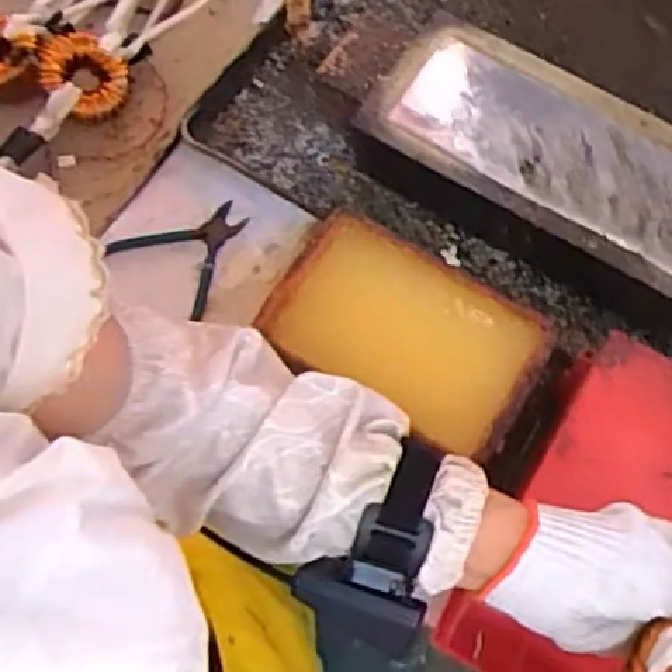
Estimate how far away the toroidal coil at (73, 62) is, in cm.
76.8
